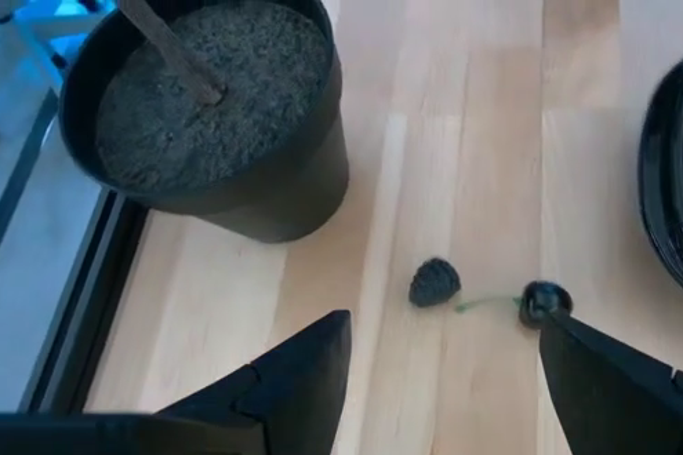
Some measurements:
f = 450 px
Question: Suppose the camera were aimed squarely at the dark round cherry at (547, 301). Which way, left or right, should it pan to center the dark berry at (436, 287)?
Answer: left

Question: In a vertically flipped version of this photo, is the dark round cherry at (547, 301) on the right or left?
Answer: right

